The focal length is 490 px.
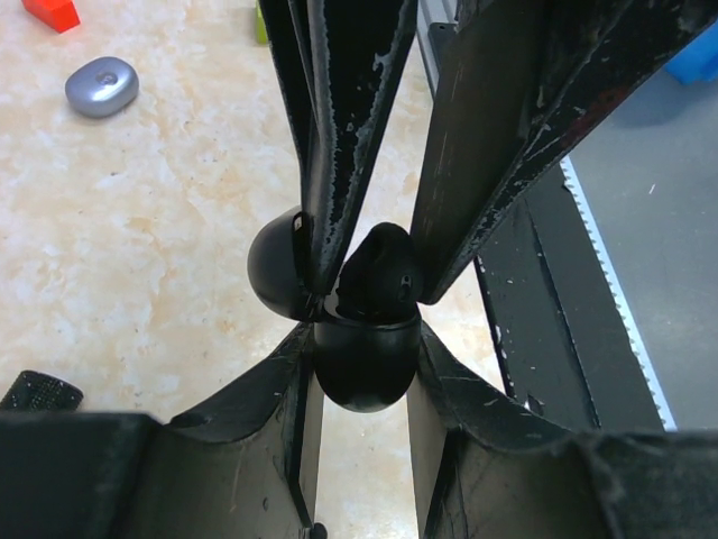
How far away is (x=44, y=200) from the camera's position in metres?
0.39

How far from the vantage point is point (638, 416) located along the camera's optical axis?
370 millimetres

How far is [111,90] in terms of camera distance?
1.395 feet

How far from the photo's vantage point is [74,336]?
0.34 meters

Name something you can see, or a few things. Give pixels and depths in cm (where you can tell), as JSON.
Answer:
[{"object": "closed grey-purple case", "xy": [101, 85], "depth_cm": 42.4}, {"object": "red block", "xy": [51, 11]}, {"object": "black charging case", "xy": [366, 376], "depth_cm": 10.0}]

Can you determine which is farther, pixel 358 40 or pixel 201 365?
pixel 201 365

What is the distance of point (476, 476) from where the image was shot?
4.9 centimetres

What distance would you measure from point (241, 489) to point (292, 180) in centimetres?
40.0

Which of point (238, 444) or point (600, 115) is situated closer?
point (238, 444)

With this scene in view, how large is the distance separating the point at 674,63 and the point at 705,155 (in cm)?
13.2

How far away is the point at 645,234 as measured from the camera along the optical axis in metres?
0.47

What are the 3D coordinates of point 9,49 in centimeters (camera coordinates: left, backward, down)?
(33.3, -46.0, -20.9)

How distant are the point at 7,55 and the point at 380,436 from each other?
48.7cm

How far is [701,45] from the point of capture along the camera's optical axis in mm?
548

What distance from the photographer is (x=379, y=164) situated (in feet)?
1.52

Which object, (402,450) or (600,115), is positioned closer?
(600,115)

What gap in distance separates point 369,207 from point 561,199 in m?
0.19

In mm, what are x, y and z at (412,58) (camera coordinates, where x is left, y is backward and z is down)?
(-60, -546, -238)
